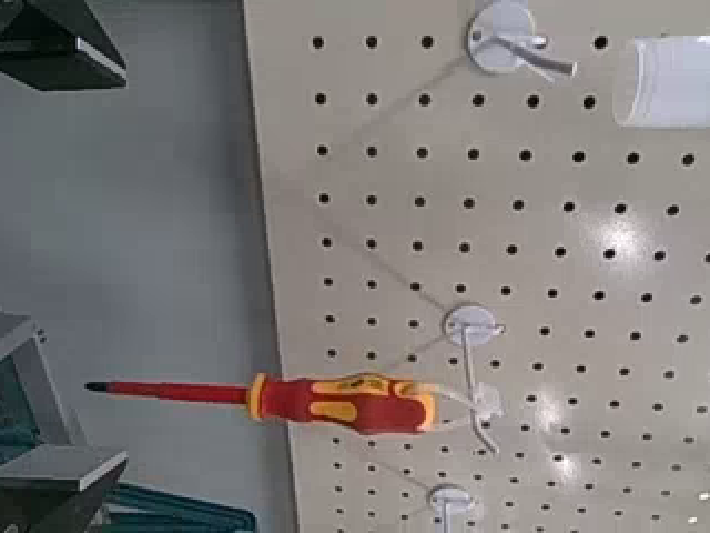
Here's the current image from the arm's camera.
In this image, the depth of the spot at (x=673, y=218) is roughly 0.272 metres.
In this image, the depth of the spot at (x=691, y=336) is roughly 0.304 metres.
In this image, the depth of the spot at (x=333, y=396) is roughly 0.252 metres.
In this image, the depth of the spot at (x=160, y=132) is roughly 0.319 metres.
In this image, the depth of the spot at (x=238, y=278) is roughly 0.364 metres.
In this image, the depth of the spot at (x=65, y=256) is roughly 0.377 metres.
